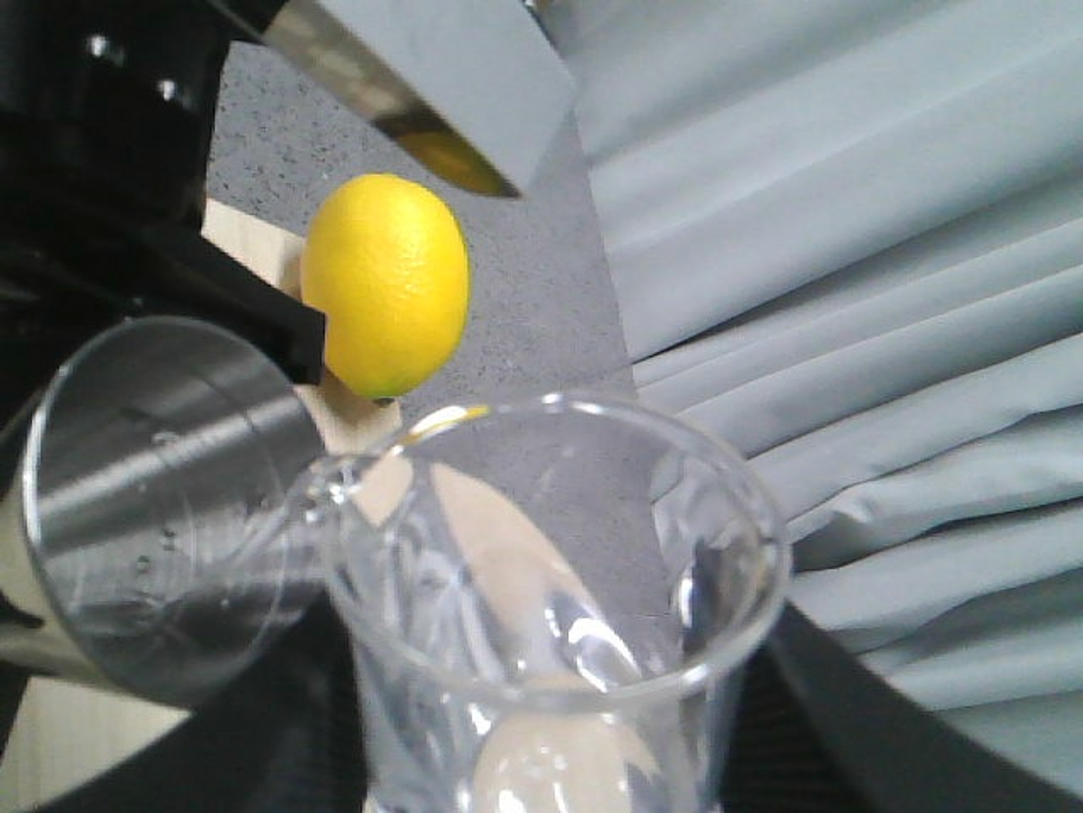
The distance from the camera to the lemon @ 384,266 is 0.29 m.
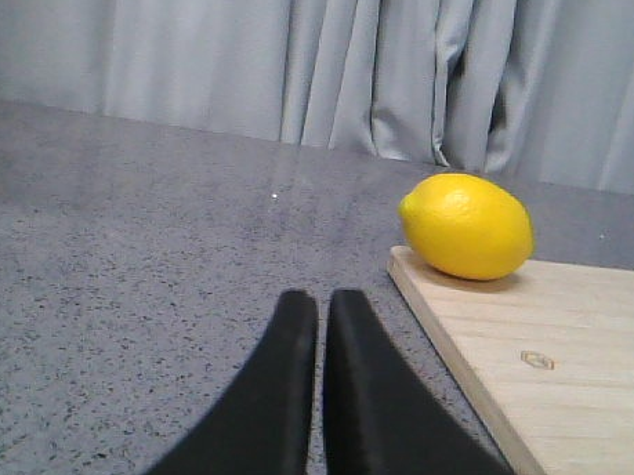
The distance from the camera to the lemon is 0.40 m.
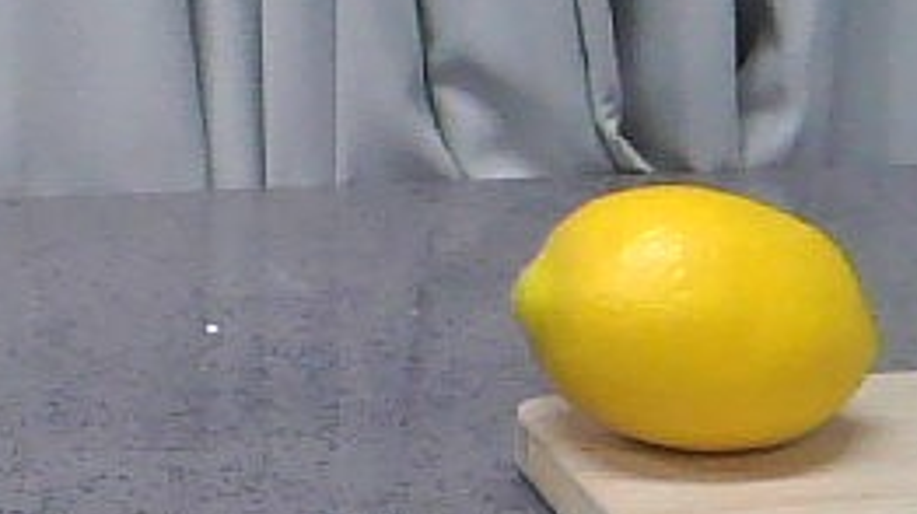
The distance from the camera to the lemon is 0.40 m.
